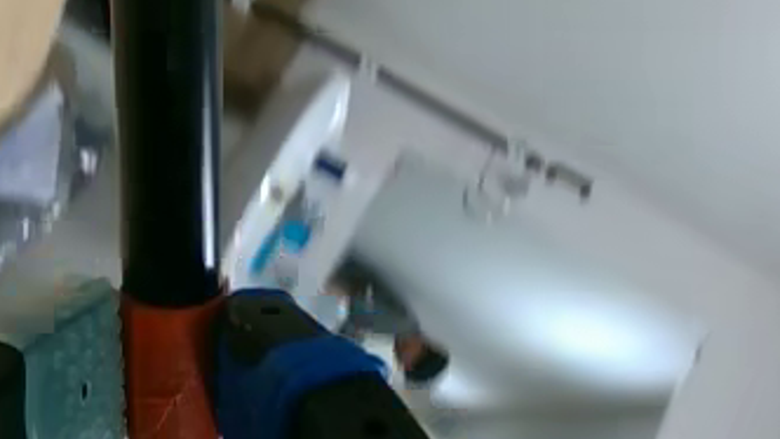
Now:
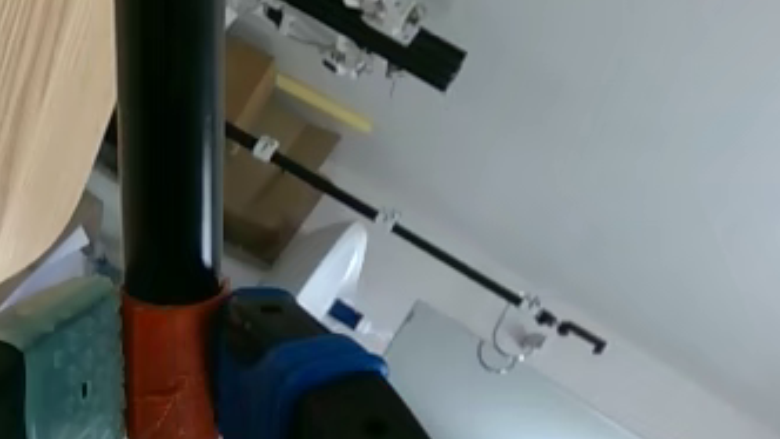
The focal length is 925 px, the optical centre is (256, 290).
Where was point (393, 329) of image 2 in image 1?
[379, 179]
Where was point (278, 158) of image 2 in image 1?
[257, 5]
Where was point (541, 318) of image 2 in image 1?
[528, 161]
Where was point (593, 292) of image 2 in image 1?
[579, 135]
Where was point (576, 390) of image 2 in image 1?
[561, 236]
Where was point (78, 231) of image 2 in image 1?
[52, 86]
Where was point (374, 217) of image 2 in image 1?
[357, 63]
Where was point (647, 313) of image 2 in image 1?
[633, 155]
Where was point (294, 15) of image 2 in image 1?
out of view
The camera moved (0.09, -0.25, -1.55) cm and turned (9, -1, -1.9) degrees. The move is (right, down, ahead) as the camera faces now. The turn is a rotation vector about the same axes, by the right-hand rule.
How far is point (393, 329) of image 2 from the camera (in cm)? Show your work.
Match in image 1: (379, 179)
Lens distortion: small
Corrected for the turn = (379, 179) rotated by (-9, 1, 1.9) degrees = (396, 329)
Shift in x = 396 − 393 = 3 px, too small to triangulate
Depth by eye ≈ 239.7 cm
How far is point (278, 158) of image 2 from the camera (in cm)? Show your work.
Match in image 1: (257, 5)
Lens distortion: small
Corrected for the turn = (257, 5) rotated by (-9, 1, 1.9) degrees = (280, 158)
Shift in x = 280 − 278 = 2 px, too small to triangulate
Depth by eye ≈ 165.2 cm
